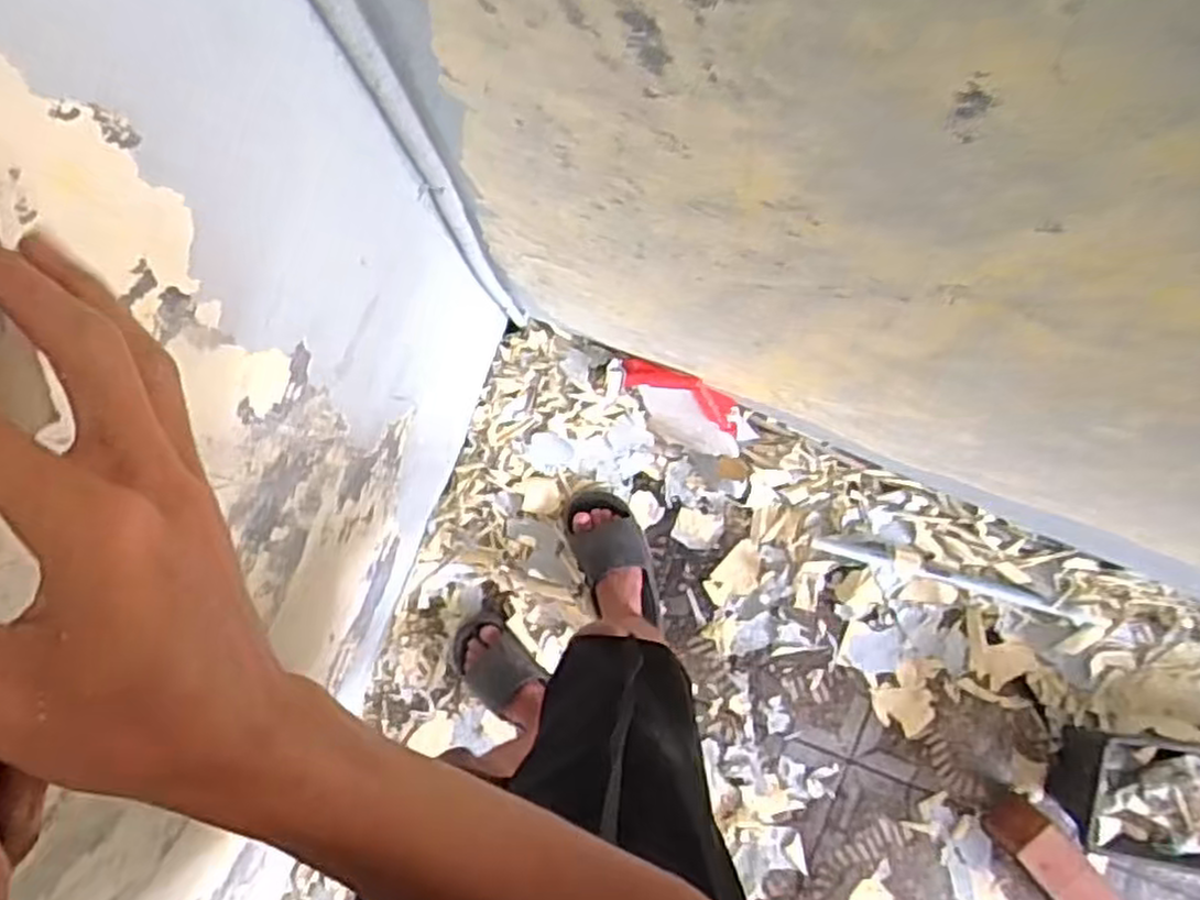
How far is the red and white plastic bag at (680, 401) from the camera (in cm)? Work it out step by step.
Edges: (623, 380), (755, 437)
True size ≈ 22.0 cm
Size in the image = √((755 - 623)² + (437 - 380)²) = 144 px
Focal length ≈ 830 px
Distance from the camera = focal length × true size / size in the image = 830 × 22.0 / 144 = 126.8 cm
